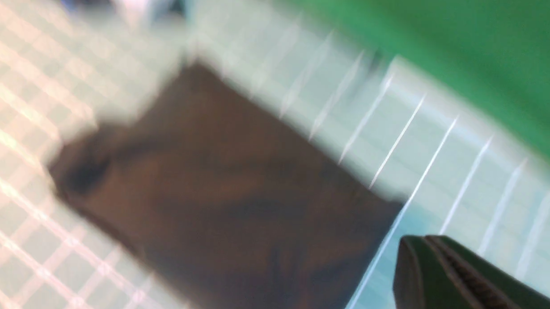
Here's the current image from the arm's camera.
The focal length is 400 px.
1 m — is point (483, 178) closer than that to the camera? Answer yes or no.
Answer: yes
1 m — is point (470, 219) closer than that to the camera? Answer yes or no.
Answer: yes
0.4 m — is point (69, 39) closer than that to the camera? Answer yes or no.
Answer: no
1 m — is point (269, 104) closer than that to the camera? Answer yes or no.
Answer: yes
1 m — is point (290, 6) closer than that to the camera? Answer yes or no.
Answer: yes
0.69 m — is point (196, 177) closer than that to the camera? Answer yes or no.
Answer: yes
